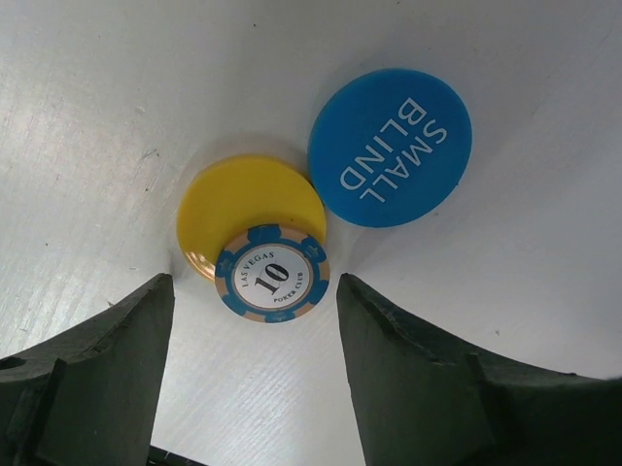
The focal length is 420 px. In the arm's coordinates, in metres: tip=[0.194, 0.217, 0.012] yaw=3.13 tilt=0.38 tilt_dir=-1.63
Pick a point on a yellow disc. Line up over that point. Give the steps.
Yellow disc: at (249, 191)
Where the gripper would land: (255, 280)
Gap right in the image ≈ -0.002 m
Gap up in the image ≈ 0.034 m
Image right, in the arm's axes = (cos(yaw), sin(yaw)) = (cos(3.13), sin(3.13)) = (-1.000, 0.012)
Image up, in the arm's axes = (-sin(yaw), cos(yaw)) = (-0.012, -1.000)
Move = gap right · image right + gap up · image up = -0.002 · (-1.000, 0.012) + 0.034 · (-0.012, -1.000) = (0.002, -0.034) m
Goal = tip + move = (0.194, 0.217) + (0.002, -0.034) = (0.196, 0.183) m
Distance to move = √(0.002² + (-0.034)²) = 0.034 m
Lined up before moving (within 0.02 m)? 0.034 ≥ 0.02, so no
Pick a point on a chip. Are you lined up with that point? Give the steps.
Chip: at (272, 264)
Where the gripper would land: (255, 280)
Gap right in the image ≈ 0.006 m
Gap up in the image ≈ 0.010 m
Image right, in the arm's axes = (cos(yaw), sin(yaw)) = (cos(3.13), sin(3.13)) = (-1.000, 0.012)
Image up, in the arm's axes = (-sin(yaw), cos(yaw)) = (-0.012, -1.000)
Move = gap right · image right + gap up · image up = 0.006 · (-1.000, 0.012) + 0.010 · (-0.012, -1.000) = (-0.006, -0.010) m
Goal = tip + move = (0.194, 0.217) + (-0.006, -0.010) = (0.188, 0.207) m
Distance to move = √((-0.006)² + (-0.010)²) = 0.012 m
Lined up (within 0.02 m)? 0.012 < 0.02, so yes
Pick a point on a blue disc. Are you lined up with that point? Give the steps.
Blue disc: at (389, 149)
Where the gripper would land: (255, 280)
Gap right in the image ≈ 0.040 m
Gap up in the image ≈ 0.048 m
Image right, in the arm's axes = (cos(yaw), sin(yaw)) = (cos(3.13), sin(3.13)) = (-1.000, 0.012)
Image up, in the arm's axes = (-sin(yaw), cos(yaw)) = (-0.012, -1.000)
Move = gap right · image right + gap up · image up = 0.040 · (-1.000, 0.012) + 0.048 · (-0.012, -1.000) = (-0.041, -0.048) m
Goal = tip + move = (0.194, 0.217) + (-0.041, -0.048) = (0.153, 0.169) m
Distance to move = √((-0.041)² + (-0.048)²) = 0.063 m
Lined up (within 0.02 m)? 0.063 ≥ 0.02, so no
